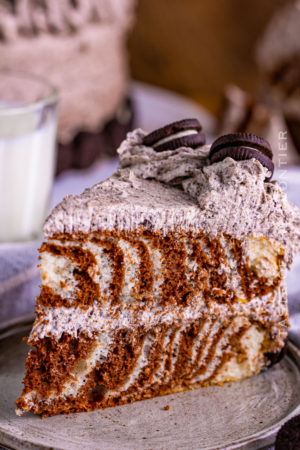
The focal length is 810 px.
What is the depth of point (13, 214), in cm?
48.7
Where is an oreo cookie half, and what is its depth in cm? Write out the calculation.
Position in the image: (243, 156)
Edge pixels: (214, 153), (273, 164)
Span in the image = √((273 − 214)² + (164 − 153)²) = 60 px
Actual span ≈ 2.6 cm
Distance = focal length × actual span ÷ span in the image = 810 × 2.6 ÷ 60 = 35.1 cm
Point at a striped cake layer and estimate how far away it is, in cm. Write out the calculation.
Position in the image: (148, 317)
Edge pixels: (33, 344), (281, 285)
Span in the image = √((281 − 33)² + (344 − 285)²) = 255 px
Actual span ≈ 11.2 cm
Distance = focal length × actual span ÷ span in the image = 810 × 11.2 ÷ 255 = 35.6 cm
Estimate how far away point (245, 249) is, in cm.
35.7
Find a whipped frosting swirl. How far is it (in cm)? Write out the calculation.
Position in the image: (160, 160)
Edge pixels: (118, 152), (208, 164)
Span in the image = √((208 − 118)² + (164 − 152)²) = 91 px
Actual span ≈ 4.1 cm
Distance = focal length × actual span ÷ span in the image = 810 × 4.1 ÷ 91 = 36.5 cm
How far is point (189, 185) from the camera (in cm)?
35.7
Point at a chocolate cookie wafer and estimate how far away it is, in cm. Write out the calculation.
Position in the image: (242, 150)
Edge pixels: (212, 144), (272, 155)
Span in the image = √((272 − 212)² + (155 − 144)²) = 61 px
Actual span ≈ 2.7 cm
Distance = focal length × actual span ÷ span in the image = 810 × 2.7 ÷ 61 = 35.9 cm
